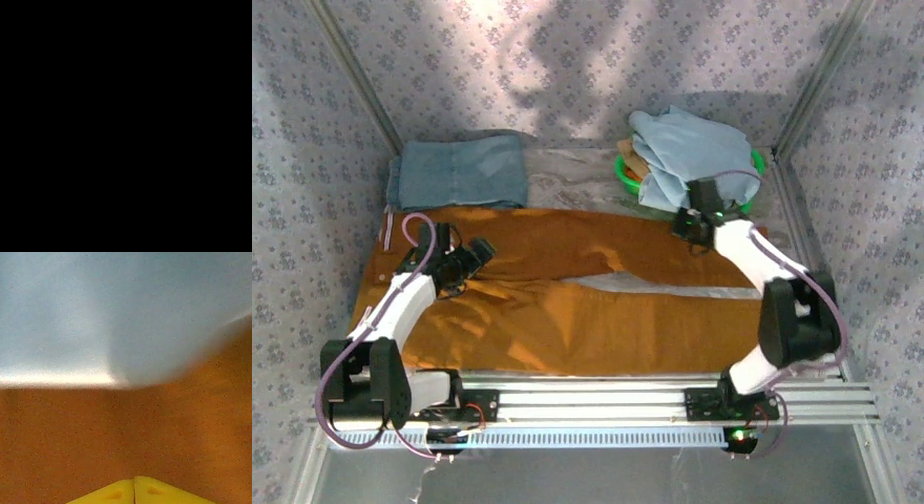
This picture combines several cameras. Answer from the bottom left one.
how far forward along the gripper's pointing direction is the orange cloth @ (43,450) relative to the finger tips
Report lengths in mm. 105
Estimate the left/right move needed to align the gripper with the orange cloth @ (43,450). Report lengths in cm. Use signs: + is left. +7
